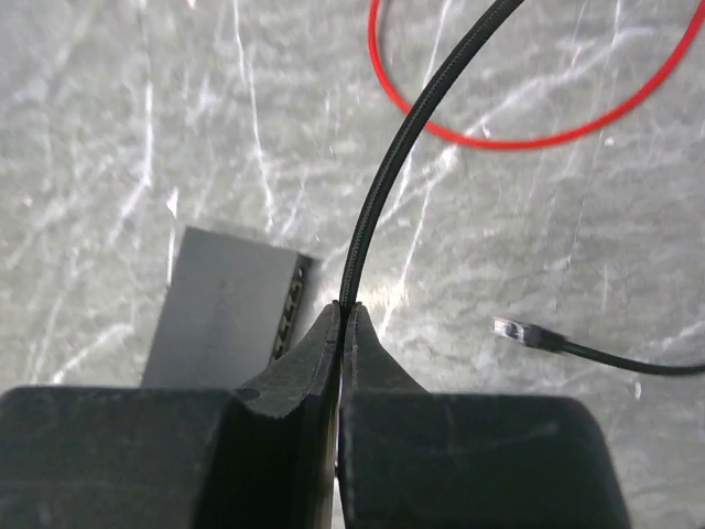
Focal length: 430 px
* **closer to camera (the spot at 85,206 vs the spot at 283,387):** The spot at 283,387.
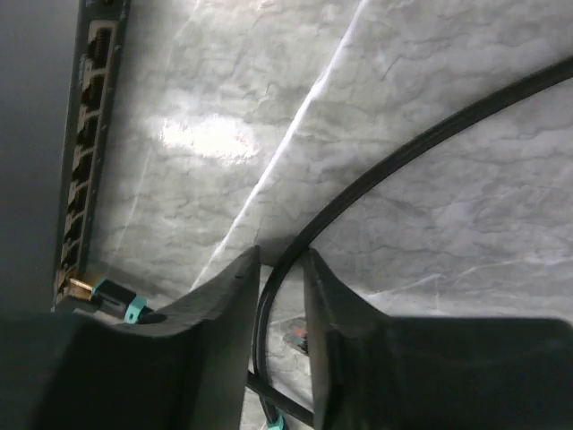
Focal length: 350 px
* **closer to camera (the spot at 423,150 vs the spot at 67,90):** The spot at 67,90.
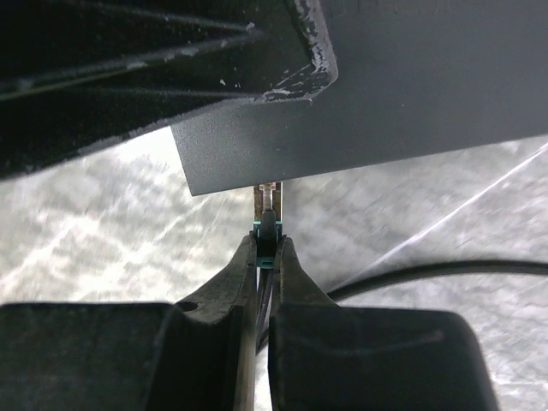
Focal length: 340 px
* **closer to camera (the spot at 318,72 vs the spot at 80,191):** The spot at 318,72.
